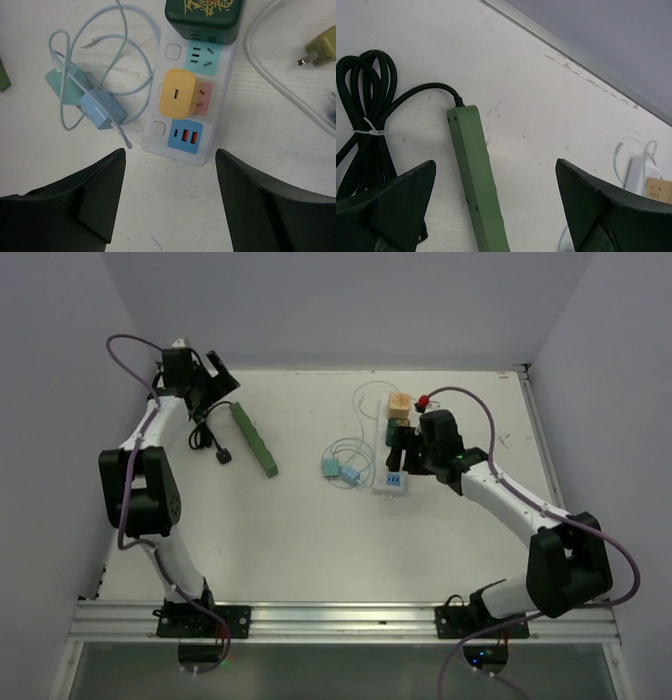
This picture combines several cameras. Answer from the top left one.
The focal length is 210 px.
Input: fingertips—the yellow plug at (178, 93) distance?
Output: approximately 5.6 centimeters
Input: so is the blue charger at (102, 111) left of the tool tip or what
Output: yes
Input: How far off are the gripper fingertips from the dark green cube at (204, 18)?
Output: approximately 9.9 centimeters
